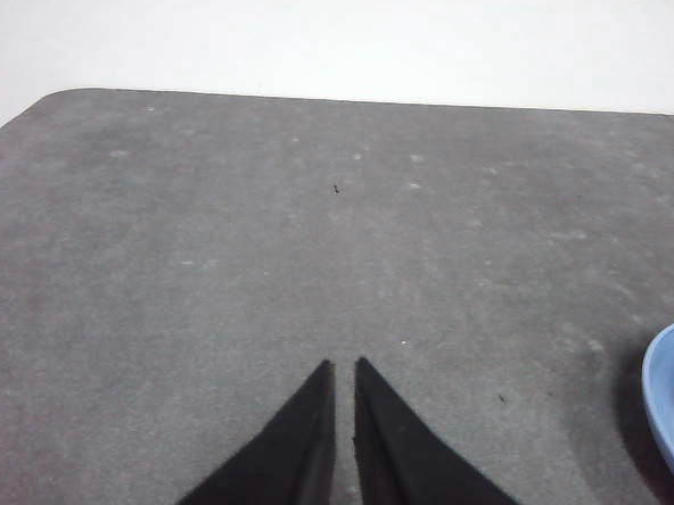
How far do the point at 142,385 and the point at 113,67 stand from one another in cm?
54.2

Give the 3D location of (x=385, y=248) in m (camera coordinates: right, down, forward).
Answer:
(0.038, -0.003, 0.399)

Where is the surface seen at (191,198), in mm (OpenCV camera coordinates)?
(-125, -47, 447)

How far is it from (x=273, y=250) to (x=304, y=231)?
1.50 inches

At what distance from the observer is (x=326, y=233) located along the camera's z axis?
41.2 centimetres

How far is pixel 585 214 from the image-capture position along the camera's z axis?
0.472 meters

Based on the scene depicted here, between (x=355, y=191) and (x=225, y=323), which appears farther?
(x=355, y=191)

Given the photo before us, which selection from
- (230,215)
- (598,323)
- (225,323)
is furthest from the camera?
(230,215)

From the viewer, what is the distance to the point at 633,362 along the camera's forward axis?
12.18 inches

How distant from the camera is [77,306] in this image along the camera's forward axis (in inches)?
12.58

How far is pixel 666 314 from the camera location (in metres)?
0.352

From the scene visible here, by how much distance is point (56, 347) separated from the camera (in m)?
0.289

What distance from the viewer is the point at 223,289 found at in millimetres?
342

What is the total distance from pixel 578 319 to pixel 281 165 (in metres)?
0.309

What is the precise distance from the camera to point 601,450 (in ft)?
0.831

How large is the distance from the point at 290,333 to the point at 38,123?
43.6 cm

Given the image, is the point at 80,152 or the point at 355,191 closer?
the point at 355,191

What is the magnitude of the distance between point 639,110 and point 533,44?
0.207 meters

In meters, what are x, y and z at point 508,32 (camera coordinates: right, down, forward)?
(0.228, -0.293, 0.687)

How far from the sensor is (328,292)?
13.68 inches

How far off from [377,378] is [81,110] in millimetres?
621

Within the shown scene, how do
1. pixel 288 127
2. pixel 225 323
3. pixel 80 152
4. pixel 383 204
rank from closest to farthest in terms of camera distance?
pixel 225 323
pixel 383 204
pixel 80 152
pixel 288 127

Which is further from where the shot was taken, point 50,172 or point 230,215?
point 50,172
